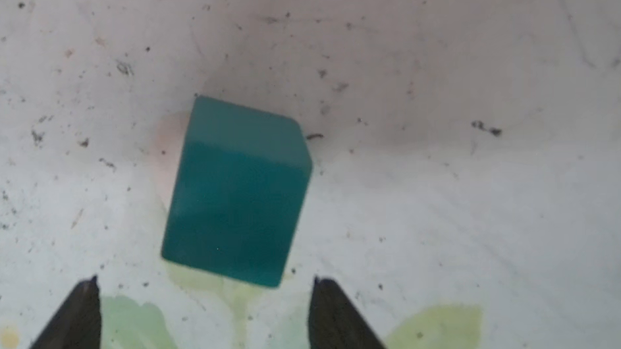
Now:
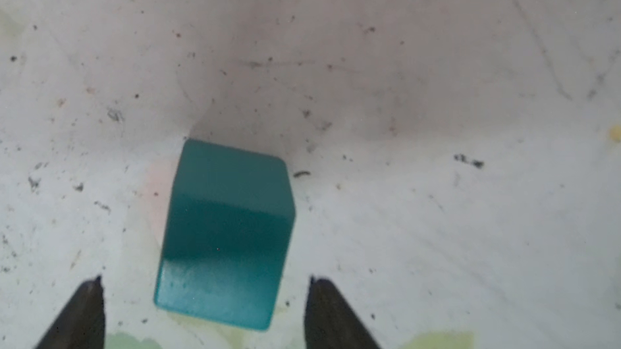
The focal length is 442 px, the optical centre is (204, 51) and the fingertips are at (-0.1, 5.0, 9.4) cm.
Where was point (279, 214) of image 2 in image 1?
[295, 169]
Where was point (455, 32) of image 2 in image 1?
out of view
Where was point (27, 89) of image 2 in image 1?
[34, 37]
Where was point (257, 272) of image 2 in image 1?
[267, 232]
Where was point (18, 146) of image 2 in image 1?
[22, 97]
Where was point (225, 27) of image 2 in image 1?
out of view
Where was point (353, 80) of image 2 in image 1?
[372, 39]
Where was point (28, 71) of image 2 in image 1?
[36, 19]
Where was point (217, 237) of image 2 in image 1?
[226, 197]
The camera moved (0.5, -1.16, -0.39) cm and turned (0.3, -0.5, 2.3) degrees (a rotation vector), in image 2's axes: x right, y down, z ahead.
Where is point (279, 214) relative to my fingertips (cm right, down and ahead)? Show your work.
Match in image 1: (295, 169)
Lens distortion: small
Corrected for the turn = (295, 169) rotated by (-0.3, 0.5, -2.3) degrees = (304, 168)
Parallax in y = 168 - 214 = -46 px
Pixels from centre = 168 - 51 = 117 px
Depth = (focal length * move down - pixels from centre * move ahead) / parallax = (442 * (-1.16) - 117 * (-0.39)) / (-46) = (-512.72 - (-45.63)) / (-46) = -467.09 / (-46) = 10.2 cm
Right of the camera ~ 1.7 cm
Down from the camera ~ 3.5 cm
From the fingertips = (right, down, depth) - fingertips = (1.7, 3.5, 10.2) - (-0.1, 5.0, 9.4) = (1.8, -1.5, 0.8) cm
Between the fingers? maybe
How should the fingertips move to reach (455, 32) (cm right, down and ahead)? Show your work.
Match in image 1: out of view, so can't triangulate
Estimated depth ~ 11.9 cm
Right of the camera = (x - centre x) * depth / focal length = (455 - 204) * 11.9 / 442 = 6.8 cm
Down from the camera = (y - centre y) * depth / focal length = (32 - 51) * 11.9 / 442 = -0.5 cm
From the fingertips = (right, down, depth) - fingertips = (6.8, -0.5, 11.9) - (-0.1, 5.0, 9.4) = (6.9, -5.5, 2.5) cm
Between the fingers? no
